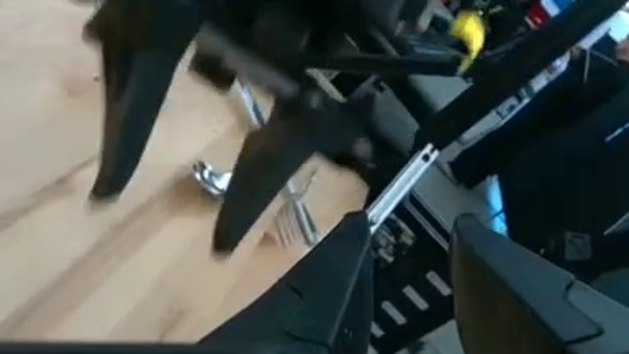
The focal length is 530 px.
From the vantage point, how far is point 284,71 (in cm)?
24.0

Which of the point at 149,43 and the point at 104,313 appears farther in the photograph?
the point at 104,313

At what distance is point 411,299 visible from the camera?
76.3cm

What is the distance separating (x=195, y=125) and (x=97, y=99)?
0.11 meters

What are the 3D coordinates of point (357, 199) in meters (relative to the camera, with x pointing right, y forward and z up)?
(0.060, 0.720, -0.029)

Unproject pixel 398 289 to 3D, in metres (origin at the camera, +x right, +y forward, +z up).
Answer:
(0.122, 0.761, -0.160)

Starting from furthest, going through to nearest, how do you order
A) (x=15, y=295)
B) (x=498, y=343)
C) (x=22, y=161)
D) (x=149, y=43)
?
(x=22, y=161), (x=15, y=295), (x=149, y=43), (x=498, y=343)

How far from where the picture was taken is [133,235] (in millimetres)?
400

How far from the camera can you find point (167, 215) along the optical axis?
44.0 cm

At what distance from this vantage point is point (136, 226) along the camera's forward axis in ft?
1.34

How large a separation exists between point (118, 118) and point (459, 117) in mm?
524

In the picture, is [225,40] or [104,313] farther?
[104,313]

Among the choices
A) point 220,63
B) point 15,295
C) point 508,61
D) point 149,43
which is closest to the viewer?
point 149,43

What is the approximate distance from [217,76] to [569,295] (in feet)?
0.65

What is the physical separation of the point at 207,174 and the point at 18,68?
173mm

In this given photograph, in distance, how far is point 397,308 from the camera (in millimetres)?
773

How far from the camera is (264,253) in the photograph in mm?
502

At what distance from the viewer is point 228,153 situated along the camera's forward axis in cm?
55.9

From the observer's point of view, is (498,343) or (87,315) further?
(87,315)

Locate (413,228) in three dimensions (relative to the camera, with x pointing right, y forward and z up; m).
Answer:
(0.138, 0.732, -0.071)

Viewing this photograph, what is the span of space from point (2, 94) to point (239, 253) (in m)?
0.22

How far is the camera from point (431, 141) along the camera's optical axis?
677 millimetres

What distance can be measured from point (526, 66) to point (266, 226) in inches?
14.18
